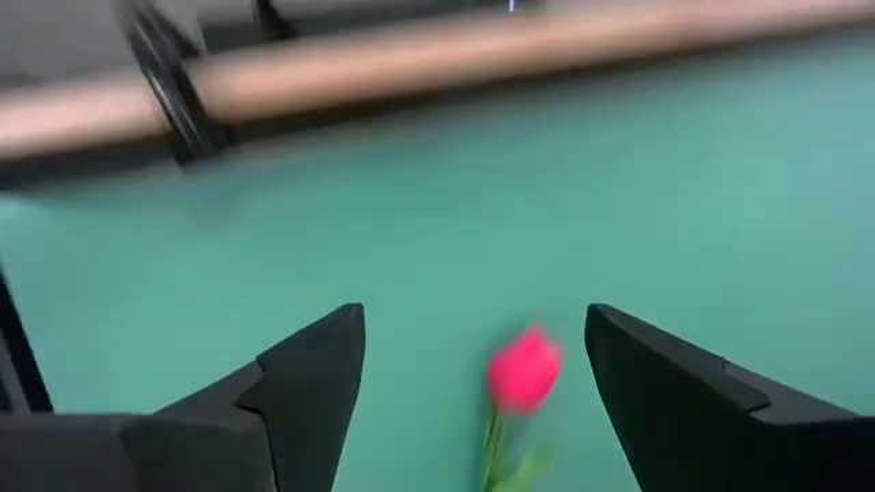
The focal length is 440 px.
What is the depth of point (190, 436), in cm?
4.3
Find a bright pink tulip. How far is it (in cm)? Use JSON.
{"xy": [524, 366], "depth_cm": 25.7}
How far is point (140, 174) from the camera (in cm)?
21.9
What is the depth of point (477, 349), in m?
0.27
